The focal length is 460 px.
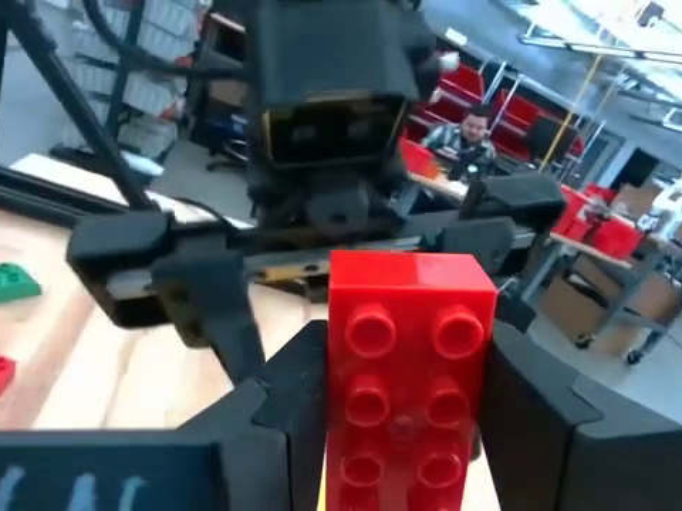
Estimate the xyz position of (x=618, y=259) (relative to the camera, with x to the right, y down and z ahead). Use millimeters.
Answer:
(1772, 22, 2876)

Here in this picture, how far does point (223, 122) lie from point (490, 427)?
3.493 meters

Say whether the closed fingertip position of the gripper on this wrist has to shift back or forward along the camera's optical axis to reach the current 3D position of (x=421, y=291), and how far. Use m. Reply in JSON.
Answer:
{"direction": "back", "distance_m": 0.028}

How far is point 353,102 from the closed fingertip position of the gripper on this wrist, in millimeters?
69

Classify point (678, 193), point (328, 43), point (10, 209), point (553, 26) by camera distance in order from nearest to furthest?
point (328, 43) → point (10, 209) → point (678, 193) → point (553, 26)

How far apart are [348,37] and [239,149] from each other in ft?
11.188

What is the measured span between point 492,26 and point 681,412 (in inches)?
151.23

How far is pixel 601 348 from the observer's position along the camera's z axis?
11.327 ft

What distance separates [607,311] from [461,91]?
2.222 m

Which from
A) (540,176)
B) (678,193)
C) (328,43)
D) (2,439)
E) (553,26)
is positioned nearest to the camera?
(2,439)

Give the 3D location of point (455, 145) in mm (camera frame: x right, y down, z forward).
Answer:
(674, -648, 2686)

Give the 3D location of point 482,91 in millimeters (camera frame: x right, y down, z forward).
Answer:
(1348, -1563, 4337)

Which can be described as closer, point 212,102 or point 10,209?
point 10,209

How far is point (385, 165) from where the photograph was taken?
6.72 inches

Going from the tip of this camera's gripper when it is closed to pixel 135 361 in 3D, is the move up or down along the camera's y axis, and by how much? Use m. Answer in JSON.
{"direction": "down", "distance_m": 0.077}

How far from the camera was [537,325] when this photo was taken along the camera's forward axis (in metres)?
3.357

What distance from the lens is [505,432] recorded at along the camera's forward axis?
77 millimetres

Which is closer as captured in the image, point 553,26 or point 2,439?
point 2,439

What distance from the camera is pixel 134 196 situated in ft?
1.819

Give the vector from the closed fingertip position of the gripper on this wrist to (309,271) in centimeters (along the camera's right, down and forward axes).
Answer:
(-2.4, -1.3, 6.8)

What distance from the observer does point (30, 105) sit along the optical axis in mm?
2677

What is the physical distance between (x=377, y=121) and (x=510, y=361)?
9.1 cm

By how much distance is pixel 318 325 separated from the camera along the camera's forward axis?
100 millimetres

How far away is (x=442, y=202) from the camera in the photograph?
3154mm

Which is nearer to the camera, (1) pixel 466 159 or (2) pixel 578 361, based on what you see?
(1) pixel 466 159

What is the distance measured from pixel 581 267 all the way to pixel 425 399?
3.838m

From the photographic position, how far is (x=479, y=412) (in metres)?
0.089
